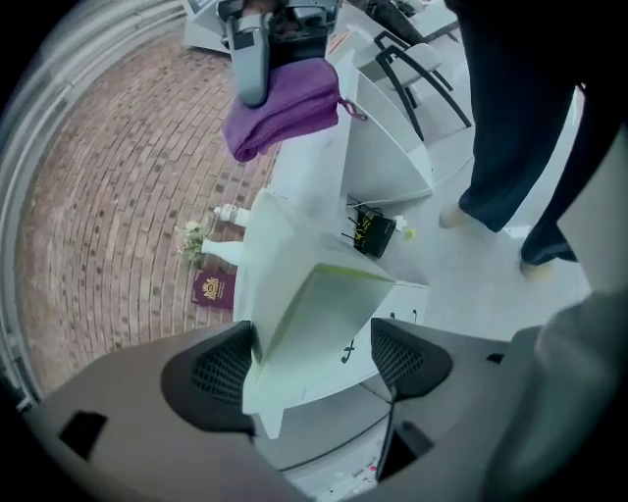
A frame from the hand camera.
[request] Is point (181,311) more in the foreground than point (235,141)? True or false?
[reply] False
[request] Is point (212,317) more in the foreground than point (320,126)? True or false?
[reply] False
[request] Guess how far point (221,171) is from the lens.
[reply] Roughly 650 millimetres
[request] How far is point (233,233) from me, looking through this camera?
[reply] Roughly 689 millimetres
